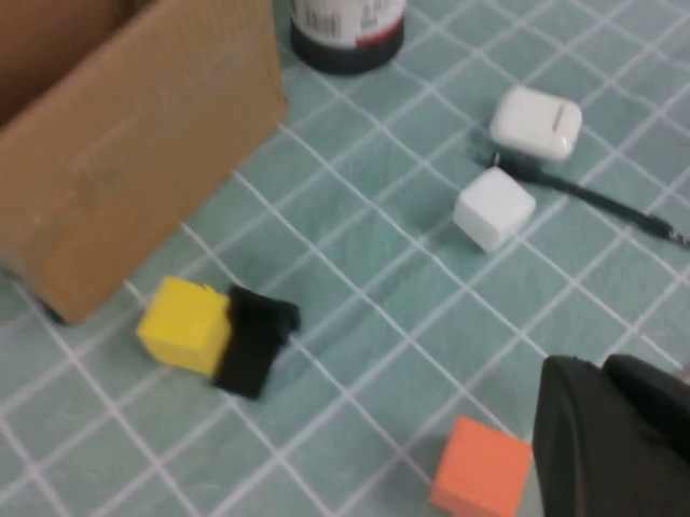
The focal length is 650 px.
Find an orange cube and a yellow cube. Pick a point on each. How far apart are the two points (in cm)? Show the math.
Orange cube: pixel (480, 479), depth: about 30.8 cm
Yellow cube: pixel (185, 331), depth: about 35.9 cm
Difference across the image: about 16.4 cm
Depth difference = 35.9 - 30.8 = 5.1 cm
Distance = sqrt(difference across the image^2 + depth difference^2) = sqrt(16.4^2 + 5.1^2) = 17.2 cm
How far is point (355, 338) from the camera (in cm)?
38.9
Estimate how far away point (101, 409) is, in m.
0.382
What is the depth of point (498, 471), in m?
0.309
